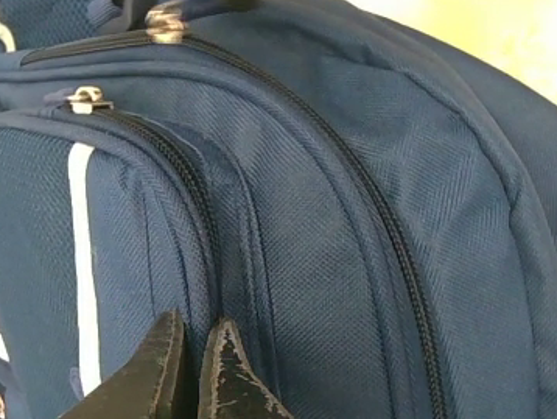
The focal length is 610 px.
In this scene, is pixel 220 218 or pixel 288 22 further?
pixel 288 22

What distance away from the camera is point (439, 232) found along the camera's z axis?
158 millimetres

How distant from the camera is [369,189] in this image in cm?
16.1

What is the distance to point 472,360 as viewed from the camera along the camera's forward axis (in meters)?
0.156

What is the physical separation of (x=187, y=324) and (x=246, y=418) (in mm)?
58

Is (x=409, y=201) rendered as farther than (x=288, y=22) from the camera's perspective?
No

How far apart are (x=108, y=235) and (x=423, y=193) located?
0.283 ft

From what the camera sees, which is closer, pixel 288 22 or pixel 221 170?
pixel 221 170

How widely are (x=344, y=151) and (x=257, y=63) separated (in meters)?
0.048

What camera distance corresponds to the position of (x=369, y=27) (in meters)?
0.202

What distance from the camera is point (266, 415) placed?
8.9 cm

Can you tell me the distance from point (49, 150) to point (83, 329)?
56 millimetres

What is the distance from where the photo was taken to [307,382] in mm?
148

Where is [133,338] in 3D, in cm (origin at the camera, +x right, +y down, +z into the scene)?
(-3.9, 3.5, 15.9)

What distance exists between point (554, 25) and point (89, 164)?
0.799 ft

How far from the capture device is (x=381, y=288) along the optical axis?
5.98 inches

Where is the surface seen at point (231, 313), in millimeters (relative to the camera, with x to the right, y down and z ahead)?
(-12, 26, 149)

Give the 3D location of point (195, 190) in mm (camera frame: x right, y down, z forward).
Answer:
(-21, -5, 153)

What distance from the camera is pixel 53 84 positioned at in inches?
9.41

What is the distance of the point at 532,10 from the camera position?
30.9 centimetres

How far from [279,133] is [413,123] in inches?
1.48
